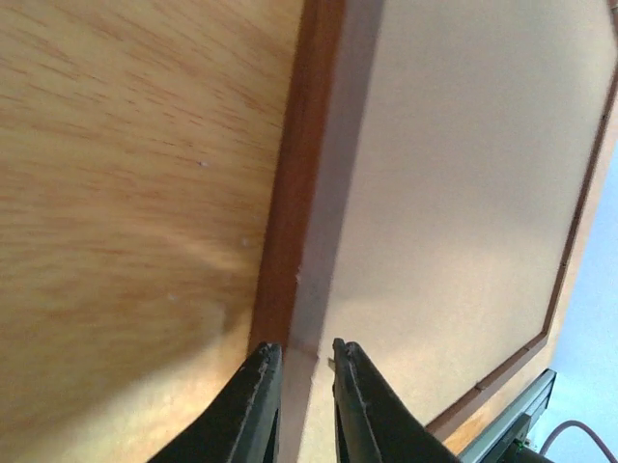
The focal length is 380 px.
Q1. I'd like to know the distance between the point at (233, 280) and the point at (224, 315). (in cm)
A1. 1.0 cm

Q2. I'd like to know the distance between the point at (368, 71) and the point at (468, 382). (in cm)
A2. 24.2 cm

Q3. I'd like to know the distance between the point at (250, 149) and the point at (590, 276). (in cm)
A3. 72.8 cm

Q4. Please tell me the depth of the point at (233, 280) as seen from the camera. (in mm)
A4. 103 mm

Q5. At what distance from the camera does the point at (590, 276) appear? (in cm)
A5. 62.6 cm

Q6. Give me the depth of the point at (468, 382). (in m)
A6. 0.269 m

